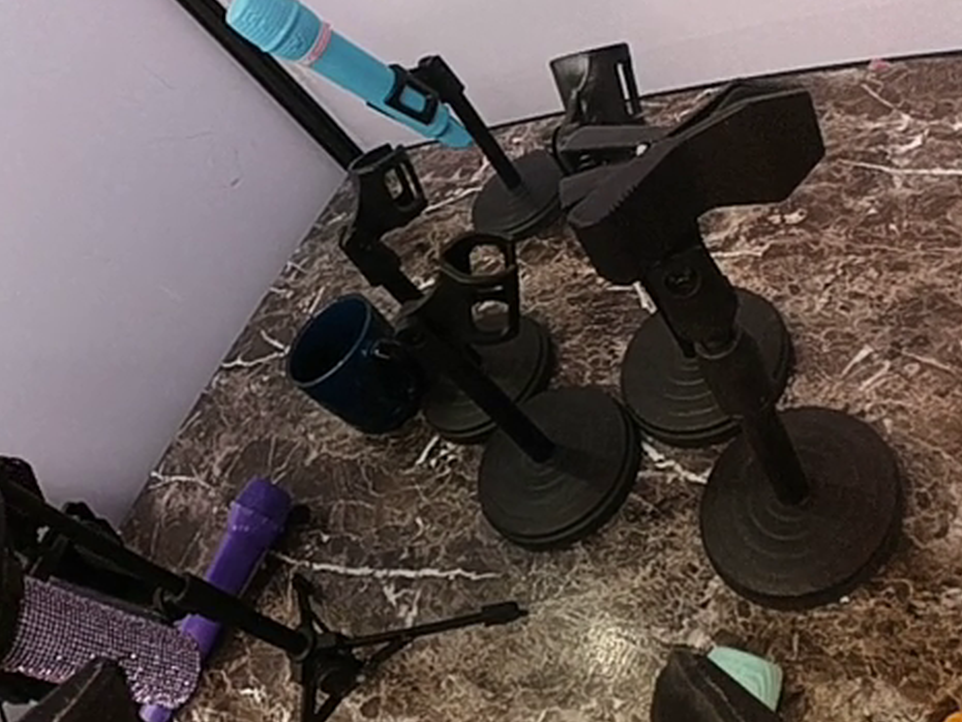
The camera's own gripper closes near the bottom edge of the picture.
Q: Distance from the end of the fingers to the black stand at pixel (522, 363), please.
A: 41.9cm
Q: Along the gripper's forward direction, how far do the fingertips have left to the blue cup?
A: 40.5cm
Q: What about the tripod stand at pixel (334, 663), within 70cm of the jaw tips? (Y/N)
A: Y
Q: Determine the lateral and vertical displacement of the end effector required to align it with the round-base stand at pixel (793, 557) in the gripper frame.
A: right: 18.8cm / down: 12.9cm
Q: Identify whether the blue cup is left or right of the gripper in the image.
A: left
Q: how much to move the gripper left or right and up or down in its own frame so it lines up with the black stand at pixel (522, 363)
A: right: 8.9cm / down: 14.1cm
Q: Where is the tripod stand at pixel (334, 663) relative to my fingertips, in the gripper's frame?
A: left: 4.0cm / down: 27.5cm / forward: 22.8cm
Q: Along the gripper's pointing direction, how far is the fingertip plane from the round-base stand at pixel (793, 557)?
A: 15.7cm
